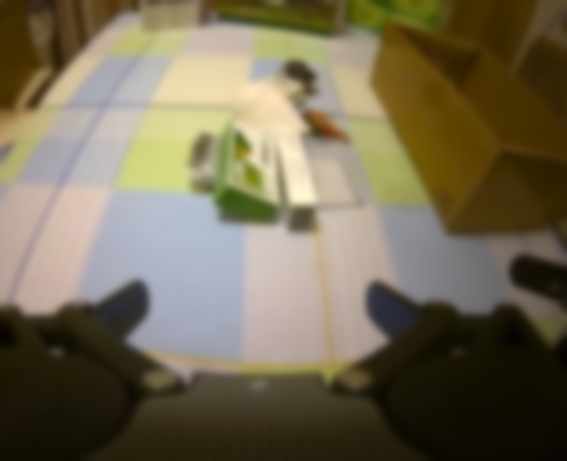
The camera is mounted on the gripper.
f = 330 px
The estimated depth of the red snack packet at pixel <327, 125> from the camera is 40.0 centimetres.
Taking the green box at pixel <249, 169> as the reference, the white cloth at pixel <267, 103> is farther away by 7.2 centimetres.
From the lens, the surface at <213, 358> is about 23.8 centimetres away.
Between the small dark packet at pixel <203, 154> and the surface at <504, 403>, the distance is 33.7 centimetres.
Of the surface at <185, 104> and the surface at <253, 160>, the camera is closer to the surface at <253, 160>.
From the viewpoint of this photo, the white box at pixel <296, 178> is 31.4 centimetres away.
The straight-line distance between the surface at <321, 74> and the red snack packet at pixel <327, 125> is 20.0 centimetres.
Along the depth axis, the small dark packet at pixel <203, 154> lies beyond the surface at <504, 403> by 28.9 centimetres.
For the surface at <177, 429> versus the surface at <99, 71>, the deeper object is the surface at <99, 71>.
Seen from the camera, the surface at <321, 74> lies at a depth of 53.8 centimetres.
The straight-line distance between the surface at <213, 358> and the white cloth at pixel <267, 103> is 29.3 centimetres.
